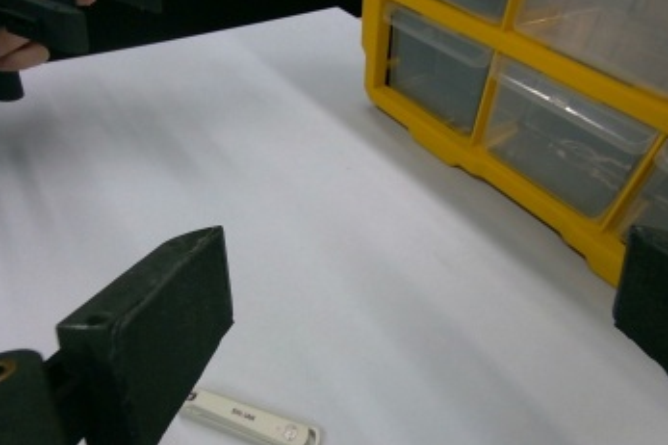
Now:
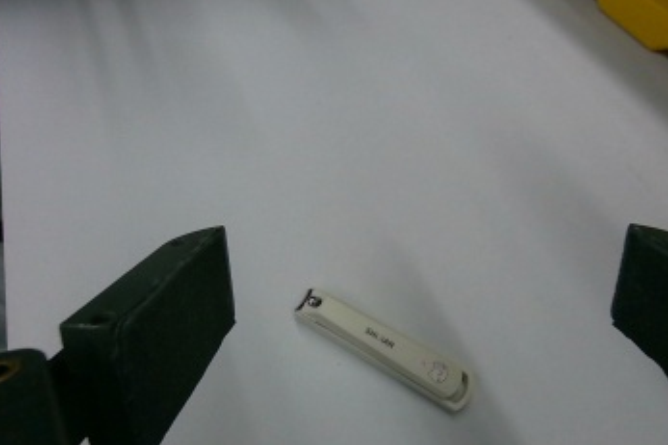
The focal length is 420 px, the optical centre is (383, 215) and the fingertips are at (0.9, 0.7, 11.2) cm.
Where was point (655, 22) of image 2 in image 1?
[446, 148]
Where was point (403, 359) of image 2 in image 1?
[261, 427]
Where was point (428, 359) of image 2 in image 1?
[282, 424]
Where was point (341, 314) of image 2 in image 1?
[212, 402]
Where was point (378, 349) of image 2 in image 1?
[241, 423]
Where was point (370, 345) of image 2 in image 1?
[235, 421]
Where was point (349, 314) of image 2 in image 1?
[218, 401]
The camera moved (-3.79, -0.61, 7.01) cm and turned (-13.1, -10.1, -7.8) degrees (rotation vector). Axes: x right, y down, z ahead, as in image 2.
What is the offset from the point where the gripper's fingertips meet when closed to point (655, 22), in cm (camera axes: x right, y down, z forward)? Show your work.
In image 1: (446, 148)
Lens distortion: small
Corrected for the turn = (446, 148) rotated by (13.1, 10.1, 7.8) degrees = (548, 54)
Disparity in x = 548 - 655 = -107 px
Pixels from centre = 548 - 383 = 165 px
Depth = (focal length * move right - pixels from centre * move ahead) / disparity = (420 * (-3.79) - 165 * 7.01) / (-107) = (-1591.8 - 1156.65) / (-107) = -2748.45 / (-107) = 25.7 cm
Right of the camera: about 16.8 cm
Down from the camera: about -12.0 cm
Offset = (right, down, depth) - fingertips = (16.8, -12.0, 25.7) - (0.9, 0.7, 11.2) = (15.9, -12.7, 14.5) cm
If I closed now, would that point be between the fingertips? no
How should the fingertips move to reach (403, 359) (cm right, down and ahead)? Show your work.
In image 1: (261, 427)
Lens distortion: small
Corrected for the turn = (261, 427) rotated by (13.1, 10.1, 7.8) degrees = (326, 301)
Disparity in x = 326 - 403 = -77 px
Pixels from centre = 326 - 383 = -57 px
Depth = (focal length * move right - pixels from centre * move ahead) / disparity = (420 * (-3.79) - (-57) * 7.01) / (-77) = (-1591.8 - (-399.57)) / (-77) = -1192.23 / (-77) = 15.5 cm
Right of the camera = (x - centre x) * depth / focal length = (403 - 383) * 15.5 / 420 = 0.7 cm
Down from the camera = (y - centre y) * depth / focal length = (359 - 215) * 15.5 / 420 = 5.3 cm
Offset = (right, down, depth) - fingertips = (0.7, 5.3, 15.5) - (0.9, 0.7, 11.2) = (-0.2, 4.6, 4.3) cm
If I closed now, would that point be between the fingertips? no
